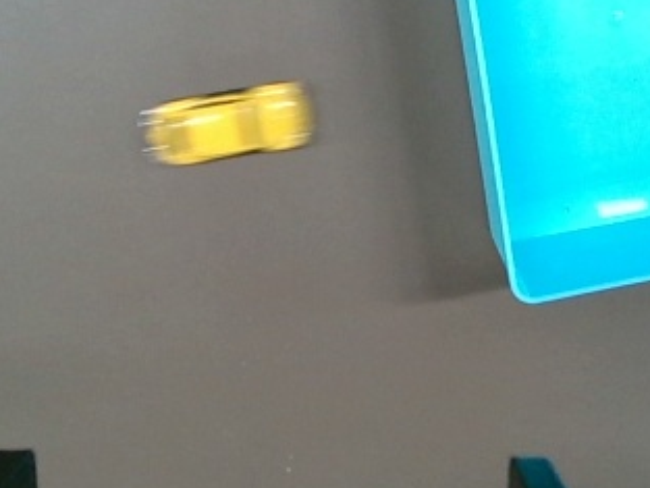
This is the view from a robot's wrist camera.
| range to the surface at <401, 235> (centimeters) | 61 |
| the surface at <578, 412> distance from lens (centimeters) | 65 |
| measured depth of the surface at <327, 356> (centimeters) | 64 |
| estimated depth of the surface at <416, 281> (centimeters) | 62 |
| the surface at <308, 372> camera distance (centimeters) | 64 |
